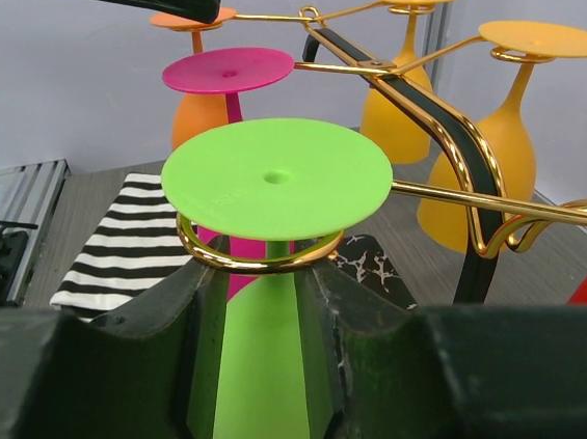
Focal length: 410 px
Prompt: In the approach direction, what's the distance between the fingertips and the striped cloth at (x=134, y=249)?
Response: I'd say 208mm.

Prompt: Should the hand be moved left or right to match up with the striped cloth at (x=134, y=249)?
Response: Left.

